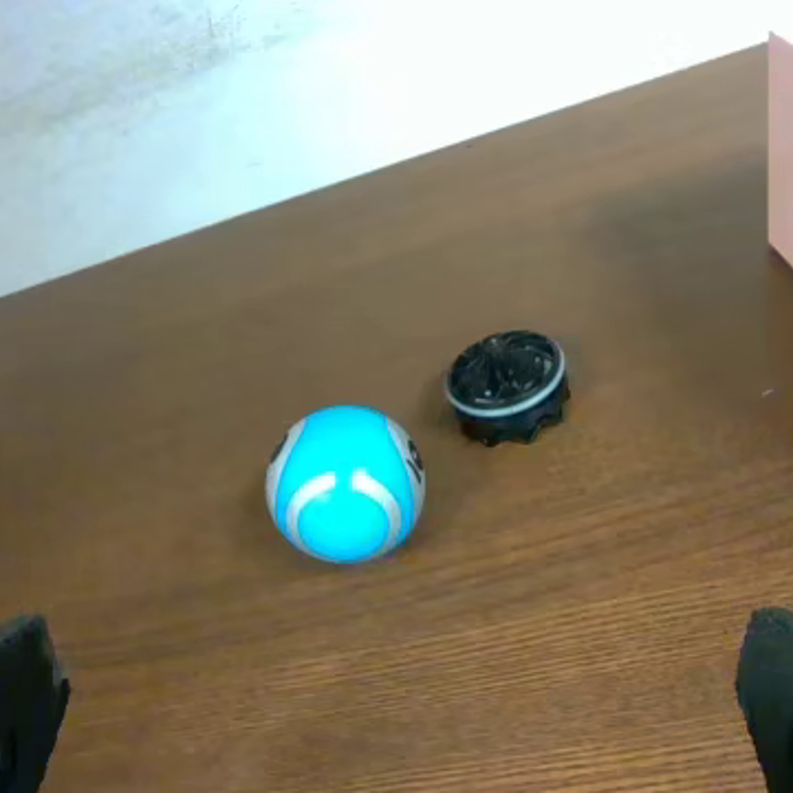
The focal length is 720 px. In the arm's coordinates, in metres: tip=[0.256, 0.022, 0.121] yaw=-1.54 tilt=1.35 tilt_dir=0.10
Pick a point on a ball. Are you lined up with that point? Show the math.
Ball: at (346, 483)
Where the gripper would land if it went straight down: below the picture
Gap right in the picture ≈ -0.049 m
Gap up in the picture ≈ 0.123 m
Picture right, in the arm's axes = (cos(yaw), sin(yaw)) = (cos(-1.54), sin(-1.54)) = (0.031, -1.000)
Picture up, in the arm's axes = (-sin(yaw), cos(yaw)) = (1.000, 0.031)
Move = gap right × picture right + gap up × picture up = -0.049 × (0.031, -1.000) + 0.123 × (1.000, 0.031) = (0.121, 0.053) m
Goal = tip + move = (0.256, 0.022) + (0.121, 0.053) = (0.377, 0.075) m
Distance to move = √(0.121² + 0.053²) = 0.132 m
Lined up (within 0.02 m)? 0.132 ≥ 0.02, so no
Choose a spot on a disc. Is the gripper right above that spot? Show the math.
Disc: at (505, 384)
Where the gripper would land if it went straight down: below the picture
Gap right in the picture ≈ 0.009 m
Gap up in the picture ≈ 0.187 m
Picture right, in the arm's axes = (cos(yaw), sin(yaw)) = (cos(-1.54), sin(-1.54)) = (0.031, -1.000)
Picture up, in the arm's axes = (-sin(yaw), cos(yaw)) = (1.000, 0.031)
Move = gap right × picture right + gap up × picture up = 0.009 × (0.031, -1.000) + 0.187 × (1.000, 0.031) = (0.187, -0.003) m
Goal = tip + move = (0.256, 0.022) + (0.187, -0.003) = (0.443, 0.019) m
Distance to move = √(0.187² + (-0.003)²) = 0.187 m
Lined up (within 0.02 m)? 0.187 ≥ 0.02, so no
